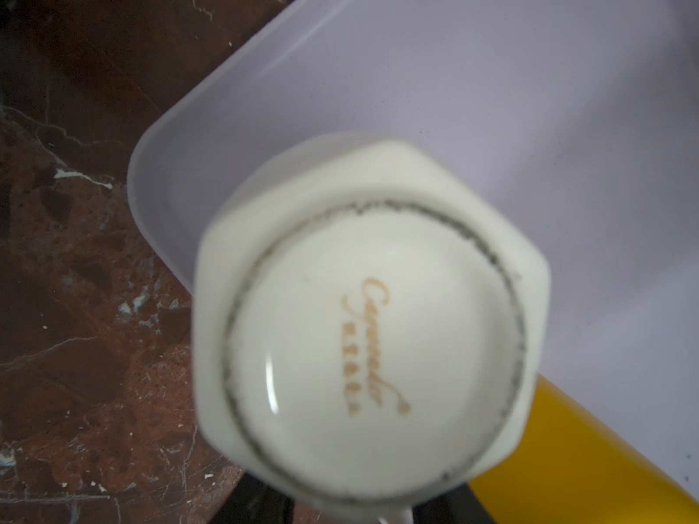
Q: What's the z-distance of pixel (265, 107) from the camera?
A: 142 mm
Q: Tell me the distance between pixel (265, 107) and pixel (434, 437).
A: 144 mm
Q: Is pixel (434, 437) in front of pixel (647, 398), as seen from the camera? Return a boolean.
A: True
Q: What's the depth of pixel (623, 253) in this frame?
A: 162 mm
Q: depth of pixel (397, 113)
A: 145 mm
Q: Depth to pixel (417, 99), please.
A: 145 mm
